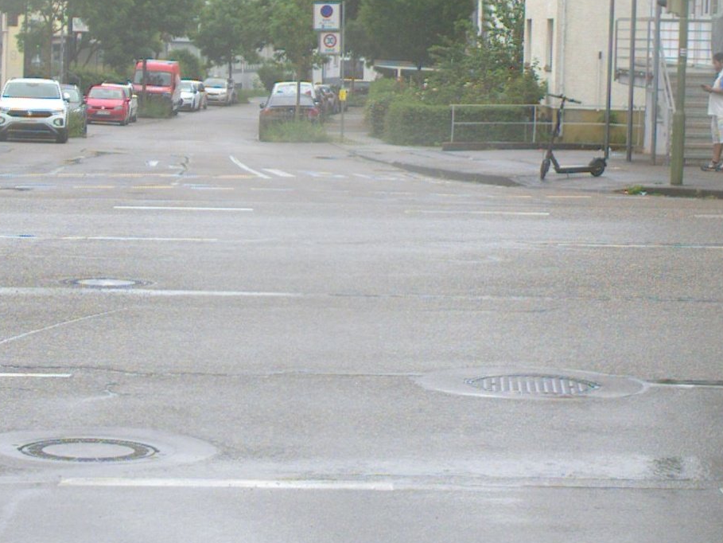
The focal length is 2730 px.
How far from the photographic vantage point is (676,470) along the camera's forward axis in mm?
13380

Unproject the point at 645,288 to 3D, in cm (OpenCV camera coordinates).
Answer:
(219, 13, 2122)

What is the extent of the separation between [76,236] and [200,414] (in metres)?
10.2

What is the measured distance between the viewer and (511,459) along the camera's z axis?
13.4 metres

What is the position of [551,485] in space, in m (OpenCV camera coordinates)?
(0.88, 0.98, 12.71)

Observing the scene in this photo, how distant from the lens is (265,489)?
12305 millimetres

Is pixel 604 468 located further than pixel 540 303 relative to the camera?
No

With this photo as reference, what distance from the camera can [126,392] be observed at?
50.5 ft

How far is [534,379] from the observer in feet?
53.2

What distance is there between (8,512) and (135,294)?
27.6 ft

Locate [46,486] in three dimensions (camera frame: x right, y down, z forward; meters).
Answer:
(-1.42, 0.97, 12.26)

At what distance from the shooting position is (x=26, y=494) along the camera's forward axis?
1212cm

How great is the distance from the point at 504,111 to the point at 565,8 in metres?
4.47

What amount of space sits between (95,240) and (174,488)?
39.4 ft

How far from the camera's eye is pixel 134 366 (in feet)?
53.9

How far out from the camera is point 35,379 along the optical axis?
51.8ft

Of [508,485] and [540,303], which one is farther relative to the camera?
[540,303]

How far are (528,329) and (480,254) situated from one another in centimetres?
526

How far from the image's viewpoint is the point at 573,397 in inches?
610

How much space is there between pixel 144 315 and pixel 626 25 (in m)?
56.8
